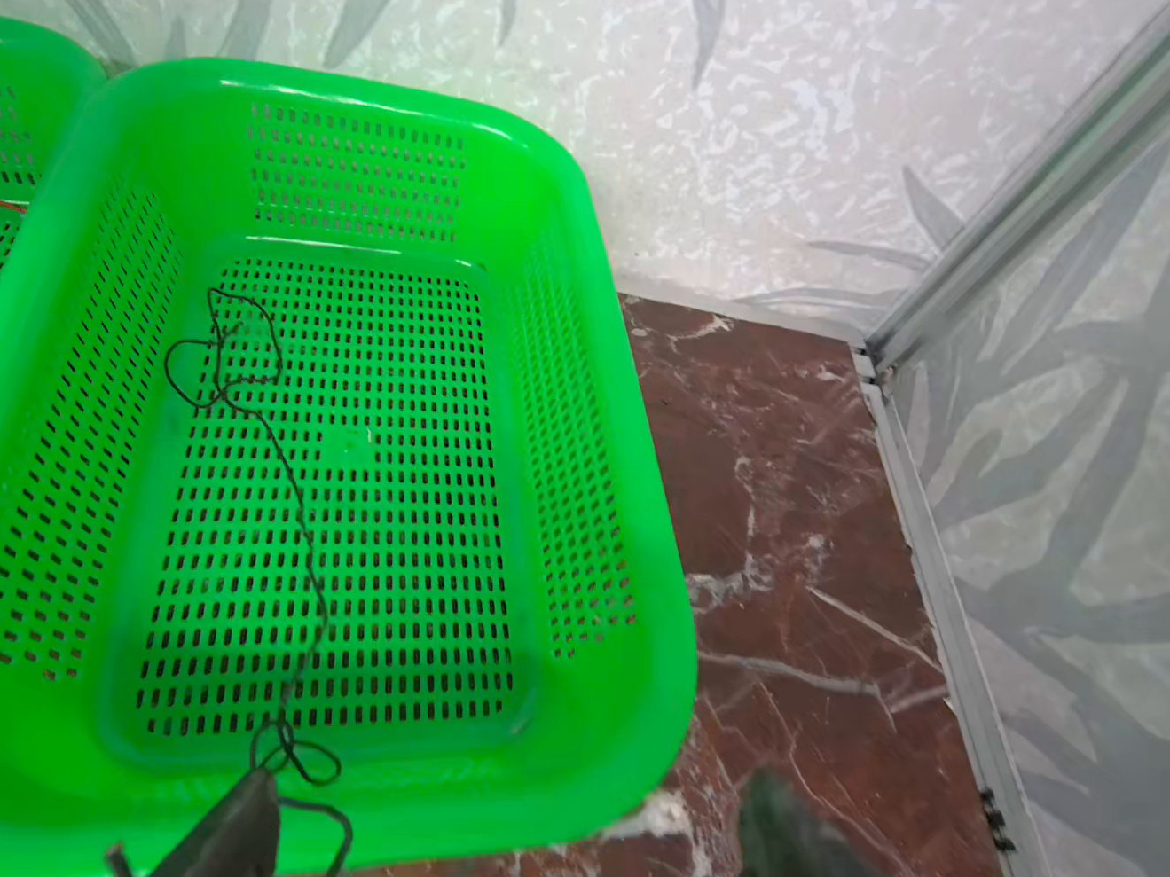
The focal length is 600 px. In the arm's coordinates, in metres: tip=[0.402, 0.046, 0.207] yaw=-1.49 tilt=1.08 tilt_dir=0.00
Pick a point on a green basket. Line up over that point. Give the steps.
Green basket: at (83, 628)
Spot straight below the gripper: (442, 842)
Gap right in the image ≈ -0.147 m
Gap up in the image ≈ 0.074 m
Image right, in the arm's axes = (cos(yaw), sin(yaw)) = (cos(-1.49), sin(-1.49)) = (0.081, -0.997)
Image up, in the arm's axes = (-sin(yaw), cos(yaw)) = (0.997, 0.081)
Move = gap right × image right + gap up × image up = -0.147 × (0.081, -0.997) + 0.074 × (0.997, 0.081) = (0.062, 0.153) m
New position = tip + move = (0.402, 0.046) + (0.062, 0.153) = (0.464, 0.199) m
Distance to move = √(0.062² + 0.153²) = 0.165 m
Already lined up (within 0.02 m)? 0.165 ≥ 0.02, so no
